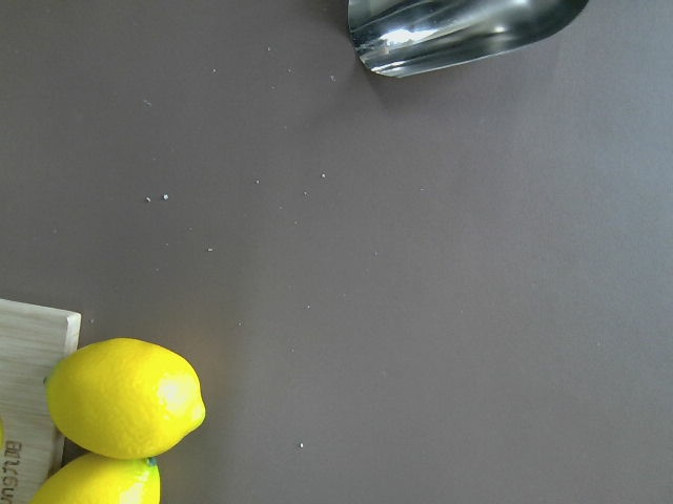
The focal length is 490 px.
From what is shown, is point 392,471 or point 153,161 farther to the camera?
point 392,471

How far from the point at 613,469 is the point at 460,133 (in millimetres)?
262

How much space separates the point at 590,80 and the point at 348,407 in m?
0.275

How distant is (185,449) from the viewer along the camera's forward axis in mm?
331

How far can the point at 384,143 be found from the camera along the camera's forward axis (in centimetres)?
32.2

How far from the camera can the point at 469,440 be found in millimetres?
339

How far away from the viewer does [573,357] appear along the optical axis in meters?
0.338

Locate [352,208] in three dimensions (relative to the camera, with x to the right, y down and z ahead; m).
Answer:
(0.010, -0.028, 0.325)

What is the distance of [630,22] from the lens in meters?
0.323

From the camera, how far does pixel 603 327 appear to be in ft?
1.106

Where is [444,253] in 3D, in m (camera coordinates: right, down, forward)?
(0.072, 0.002, 0.329)

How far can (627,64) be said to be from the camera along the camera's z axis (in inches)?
12.80

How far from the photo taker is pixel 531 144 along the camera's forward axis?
32.6 centimetres

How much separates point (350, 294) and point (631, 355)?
0.202 meters

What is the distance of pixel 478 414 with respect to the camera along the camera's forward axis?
0.338 m

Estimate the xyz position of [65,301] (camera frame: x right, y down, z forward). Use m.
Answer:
(-0.180, 0.034, 0.321)

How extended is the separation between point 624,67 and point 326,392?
0.976 feet

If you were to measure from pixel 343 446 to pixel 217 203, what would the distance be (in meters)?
0.187

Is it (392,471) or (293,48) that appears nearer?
(293,48)

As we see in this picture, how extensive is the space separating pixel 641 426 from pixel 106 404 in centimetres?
35.3
